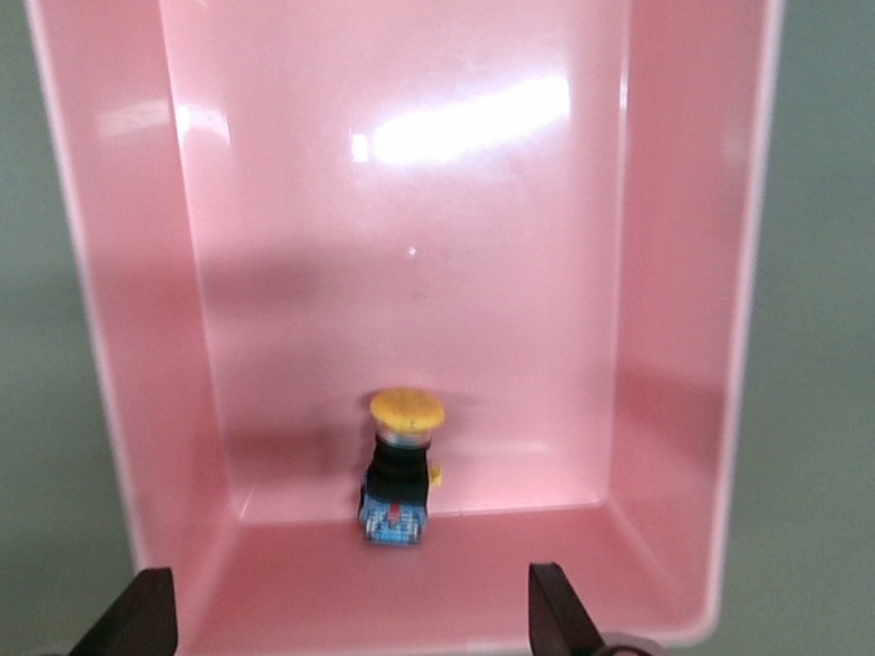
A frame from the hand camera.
Is the gripper going to be short of the button even after moving 30 centimetres in the direction it points? -> no
Is the arm lined up on the button, give or take 1 centimetre? -> no
